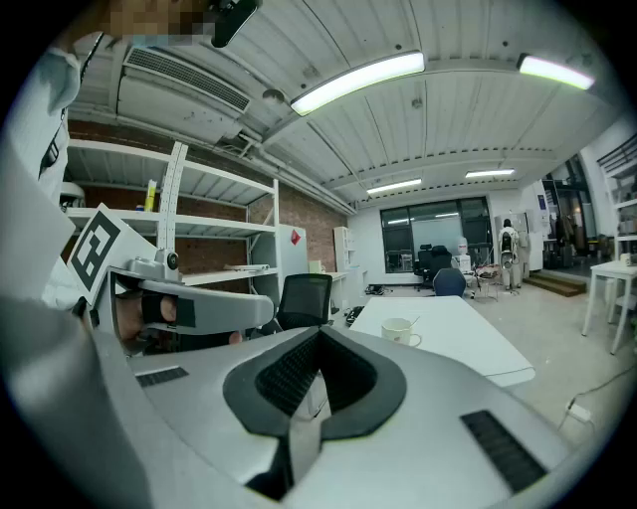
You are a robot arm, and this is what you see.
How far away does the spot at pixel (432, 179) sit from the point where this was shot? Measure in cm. 321.6
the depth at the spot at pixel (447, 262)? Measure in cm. 252.9
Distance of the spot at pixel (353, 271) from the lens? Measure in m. 3.752
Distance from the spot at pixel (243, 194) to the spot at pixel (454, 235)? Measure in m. 5.242
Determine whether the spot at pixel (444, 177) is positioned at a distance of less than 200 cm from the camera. no
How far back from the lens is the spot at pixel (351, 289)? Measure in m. 3.768
